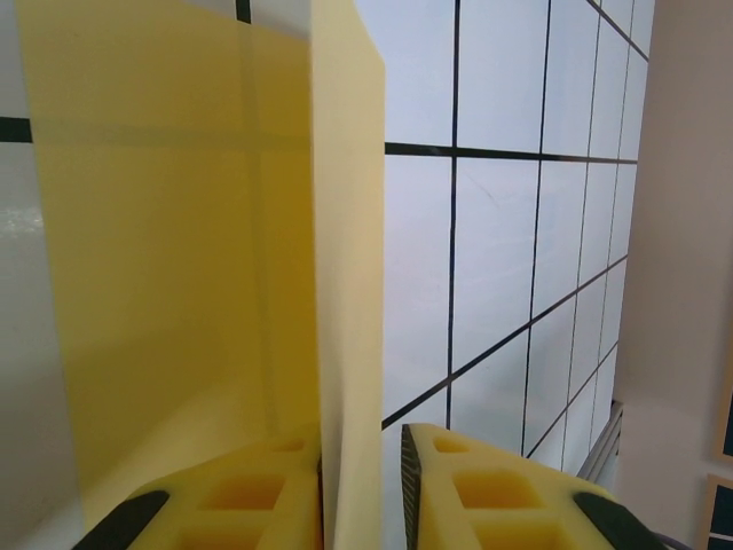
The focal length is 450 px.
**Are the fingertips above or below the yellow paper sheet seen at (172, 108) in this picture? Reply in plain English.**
In the picture, the fingertips are below the yellow paper sheet seen at (172, 108).

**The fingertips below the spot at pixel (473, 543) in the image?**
No.

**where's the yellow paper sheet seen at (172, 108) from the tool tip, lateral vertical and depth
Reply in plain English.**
Seen from the gripper's frame, the fingertips reach the yellow paper sheet seen at (172, 108) by moving 1.6in left, 2.4in up and 1.2in forward.

